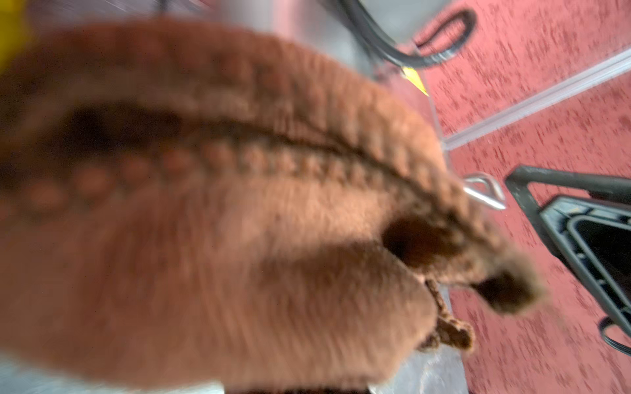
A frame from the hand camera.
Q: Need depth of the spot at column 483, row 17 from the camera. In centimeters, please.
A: I'd estimate 44.7 cm.
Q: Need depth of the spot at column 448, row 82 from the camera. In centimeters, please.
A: I'd estimate 59.1 cm.
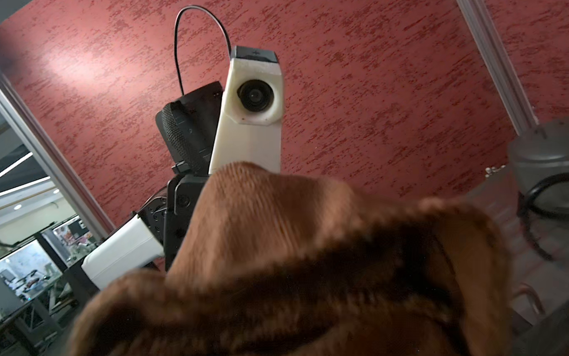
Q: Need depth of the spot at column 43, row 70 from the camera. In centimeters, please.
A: I'd estimate 63.6 cm.
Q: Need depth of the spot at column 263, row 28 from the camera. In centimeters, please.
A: I'd estimate 62.4 cm.
